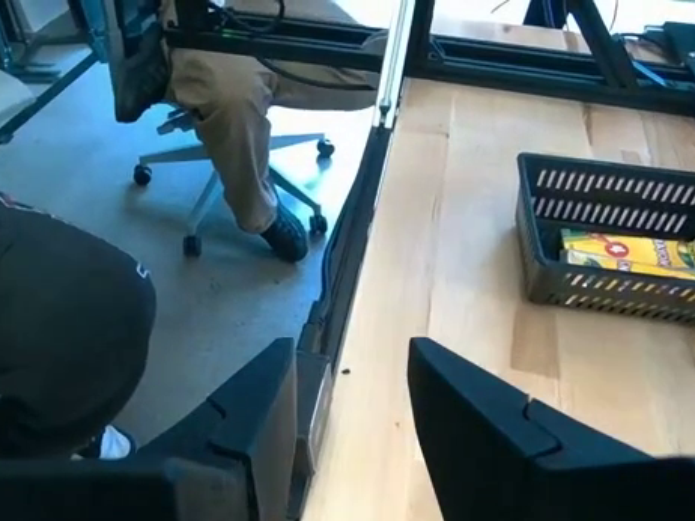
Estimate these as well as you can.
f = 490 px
L/R offset to the black basket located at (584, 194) from the tips?
189 millimeters to the right

How far should the end effector advance along its axis to be level with the black basket?
264 millimeters

